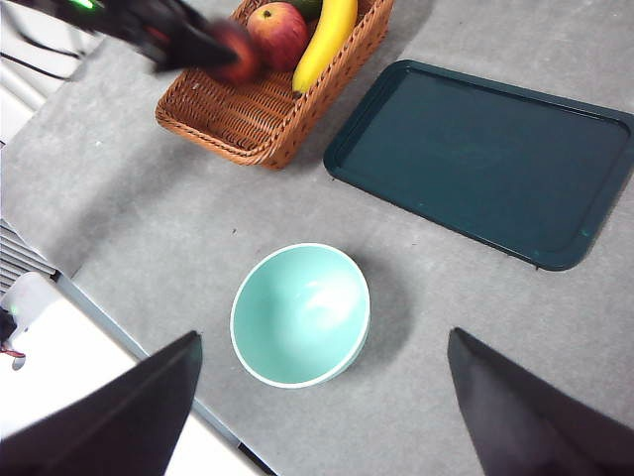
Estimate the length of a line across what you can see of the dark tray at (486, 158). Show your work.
Real size: about 26.6 cm
Edge pixels: (365, 95), (615, 204)
Size in pixels = sqrt((615 - 365)^2 + (204 - 95)^2) = 273 px
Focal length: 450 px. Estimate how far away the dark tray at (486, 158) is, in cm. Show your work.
Depth = focal length * real size / size in pixels = 450 * 26.6 / 273 = 43.8 cm
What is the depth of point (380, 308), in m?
0.393
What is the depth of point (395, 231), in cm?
42.0
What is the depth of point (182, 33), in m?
0.428
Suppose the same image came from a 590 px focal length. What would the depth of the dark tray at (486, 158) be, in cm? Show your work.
Depth = focal length * real size / size in pixels = 590 * 26.6 / 273 = 57.5 cm
